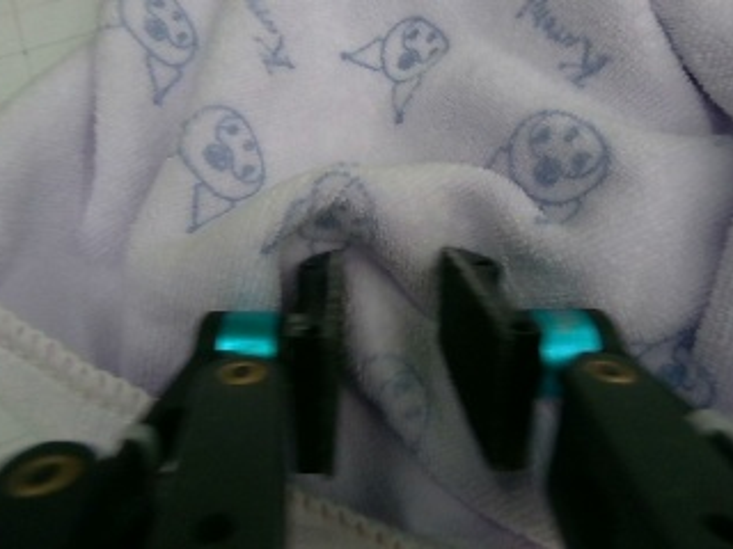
depth of the surface at x=383, y=44
I need it in cm. -> Maybe 14.7 cm.
How far does the surface at x=188, y=191 lie from the point of view of this shot? I need it in cm. -> About 10.6 cm.
How far does the camera sit from the surface at x=477, y=385? I need it in cm. -> I'd estimate 8.2 cm.
Which is closer: the surface at x=663, y=332, the surface at x=44, y=383? -> The surface at x=44, y=383 is closer to the camera.
What's the distance between the surface at x=656, y=403 and the surface at x=415, y=225? I need it in cm. -> About 5.7 cm apart.
Let me know the depth of the surface at x=415, y=225. I need it in cm. -> I'd say 10.8 cm.
Is the surface at x=656, y=403 more distant from the camera than 8 cm? -> No
